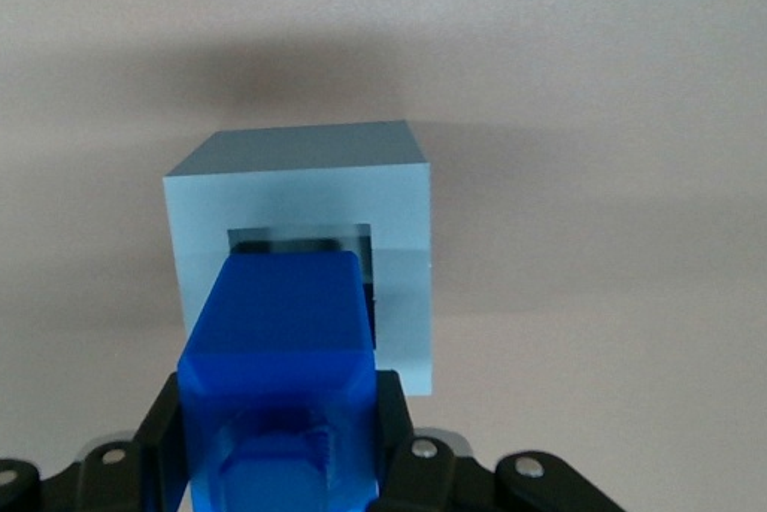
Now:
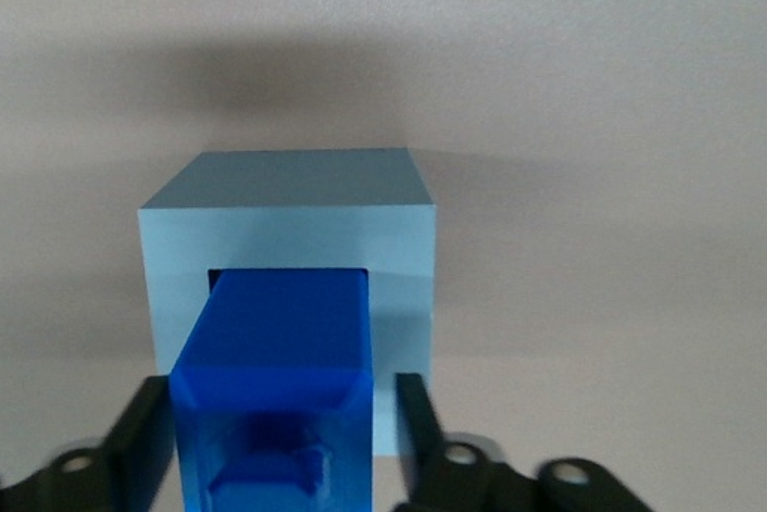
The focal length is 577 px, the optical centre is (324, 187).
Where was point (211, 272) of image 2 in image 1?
[231, 236]
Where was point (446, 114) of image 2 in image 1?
[443, 79]
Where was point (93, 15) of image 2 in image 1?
[113, 0]
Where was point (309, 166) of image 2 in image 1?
[317, 132]
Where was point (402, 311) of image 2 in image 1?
[403, 258]
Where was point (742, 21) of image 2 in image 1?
out of view
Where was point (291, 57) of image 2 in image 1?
[297, 32]
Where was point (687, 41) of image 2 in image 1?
[668, 2]
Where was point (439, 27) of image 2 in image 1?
out of view
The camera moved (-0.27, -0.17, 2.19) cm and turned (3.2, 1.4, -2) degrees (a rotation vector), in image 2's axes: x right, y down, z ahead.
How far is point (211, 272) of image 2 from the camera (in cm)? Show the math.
Match in image 1: (231, 236)
Lens distortion: small
Corrected for the turn = (231, 236) rotated by (-3.2, -1.4, 2) degrees = (214, 265)
Parallax in y = 265 - 272 = -7 px, too small to triangulate
Estimated depth: about 18.1 cm
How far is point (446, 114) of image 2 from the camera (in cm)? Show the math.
Match in image 1: (443, 79)
Lens distortion: small
Corrected for the turn = (443, 79) rotated by (-3.2, -1.4, 2) degrees = (430, 116)
Parallax in x = 430 - 446 = -16 px
Pixels from centre = 430 - 324 = 106 px
Depth = (focal length * move right - pixels from centre * move ahead) / parallax = (577 * (-0.27) - 106 * 2.19) / (-16) = (-155.79 - 232.14) / (-16) = -387.93 / (-16) = 24.2 cm
